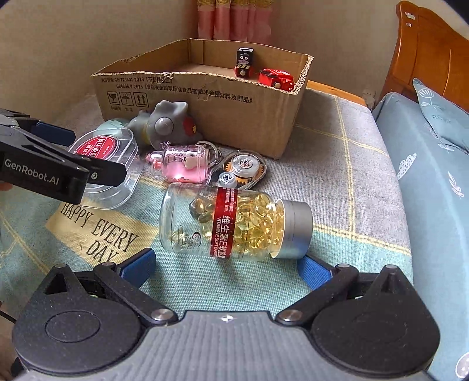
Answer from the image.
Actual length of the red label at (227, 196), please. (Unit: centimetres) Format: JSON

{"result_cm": 3.8}

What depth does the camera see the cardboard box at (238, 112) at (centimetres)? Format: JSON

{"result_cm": 18.9}

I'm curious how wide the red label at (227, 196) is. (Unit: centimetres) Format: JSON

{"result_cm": 1.1}

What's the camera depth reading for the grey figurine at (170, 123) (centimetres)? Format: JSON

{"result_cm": 18.5}

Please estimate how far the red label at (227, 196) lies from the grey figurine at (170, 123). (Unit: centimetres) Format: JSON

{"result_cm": 10.8}

